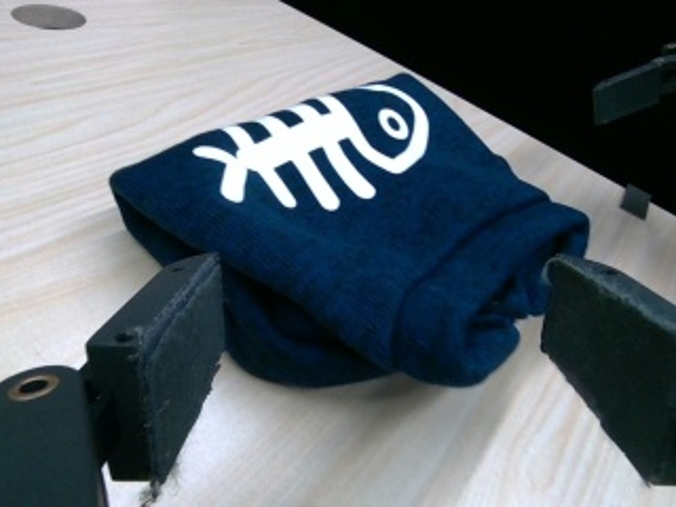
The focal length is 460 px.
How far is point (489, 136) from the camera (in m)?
0.395
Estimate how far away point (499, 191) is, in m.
0.234
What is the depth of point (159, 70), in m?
0.334
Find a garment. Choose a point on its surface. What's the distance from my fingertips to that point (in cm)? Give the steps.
Where the fingertips would meet: pixel (386, 279), depth ≈ 11.2 cm
Garment: pixel (377, 227), depth ≈ 20.8 cm
Ahead = object depth − fingertip depth = 20.8 − 11.2 = 9.6 cm
Right of the fingertips ≈ 0.5 cm
Down from the fingertips ≈ -1.8 cm
Straight-line distance = √(ahead² + right² + down²) = √(9.6² + 0.5² + (-1.8)²) = 9.8 cm
